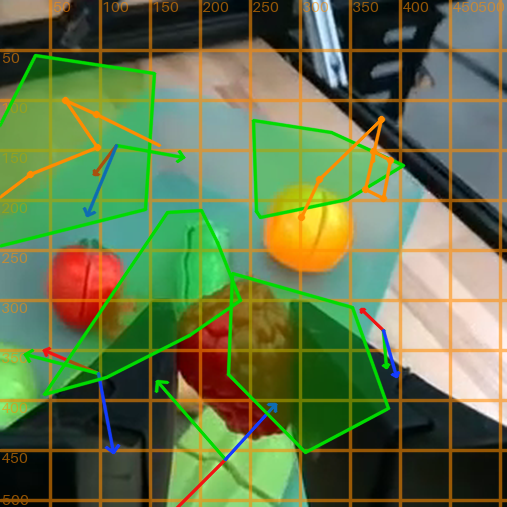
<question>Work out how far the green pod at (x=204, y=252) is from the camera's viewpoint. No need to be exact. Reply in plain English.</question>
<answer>The distance from the camera to the green pod at (x=204, y=252) is 318 millimeters.</answer>
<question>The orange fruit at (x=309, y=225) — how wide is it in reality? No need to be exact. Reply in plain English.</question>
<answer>The true width of the orange fruit at (x=309, y=225) is 52 millimeters.</answer>
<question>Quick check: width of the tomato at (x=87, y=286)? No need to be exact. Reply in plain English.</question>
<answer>From the image, the width of the tomato at (x=87, y=286) is estimated at 39 millimeters.</answer>
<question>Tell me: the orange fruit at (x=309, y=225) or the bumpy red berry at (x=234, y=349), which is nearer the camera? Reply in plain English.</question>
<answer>When the orange fruit at (x=309, y=225) and the bumpy red berry at (x=234, y=349) are compared by distance to the camera, the closer is the bumpy red berry.</answer>
